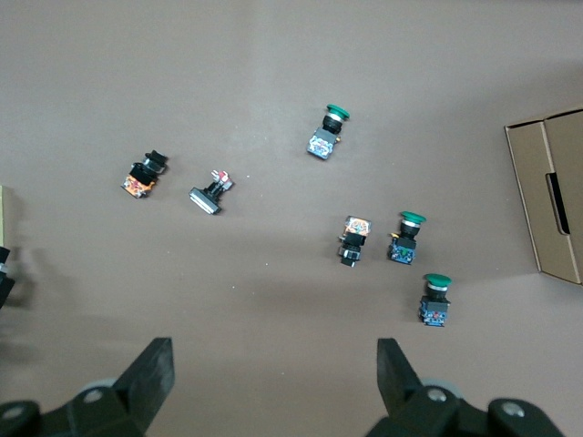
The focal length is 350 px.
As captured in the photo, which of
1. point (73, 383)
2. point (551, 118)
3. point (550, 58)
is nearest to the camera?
point (551, 118)

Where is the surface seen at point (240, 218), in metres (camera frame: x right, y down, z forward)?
(-0.087, -0.002, 0.568)

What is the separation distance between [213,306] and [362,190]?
30.8 cm

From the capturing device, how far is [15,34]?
548 mm

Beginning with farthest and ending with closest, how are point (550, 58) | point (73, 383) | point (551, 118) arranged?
point (73, 383), point (550, 58), point (551, 118)

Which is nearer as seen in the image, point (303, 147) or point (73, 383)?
point (303, 147)

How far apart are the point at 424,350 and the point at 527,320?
17.6 centimetres

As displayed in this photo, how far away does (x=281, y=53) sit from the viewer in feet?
1.780

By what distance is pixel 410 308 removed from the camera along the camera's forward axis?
0.577 m

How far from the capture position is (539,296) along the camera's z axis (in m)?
0.571

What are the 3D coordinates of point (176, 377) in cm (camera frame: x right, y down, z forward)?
(-20.0, 26.9, 59.7)

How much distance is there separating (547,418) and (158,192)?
0.562m

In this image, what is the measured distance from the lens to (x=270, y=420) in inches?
23.66

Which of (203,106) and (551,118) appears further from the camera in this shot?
(203,106)

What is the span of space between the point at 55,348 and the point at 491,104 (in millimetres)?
822

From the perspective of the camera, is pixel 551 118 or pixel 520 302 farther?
pixel 520 302

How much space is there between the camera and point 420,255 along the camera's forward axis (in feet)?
1.863

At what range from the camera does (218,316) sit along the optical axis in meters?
0.585

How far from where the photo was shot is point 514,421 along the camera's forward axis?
90 millimetres

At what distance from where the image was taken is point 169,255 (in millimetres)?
577

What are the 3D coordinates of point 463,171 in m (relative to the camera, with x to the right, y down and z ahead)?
(0.267, -0.076, 0.554)

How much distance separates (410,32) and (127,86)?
447 millimetres

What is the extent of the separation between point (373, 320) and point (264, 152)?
325mm
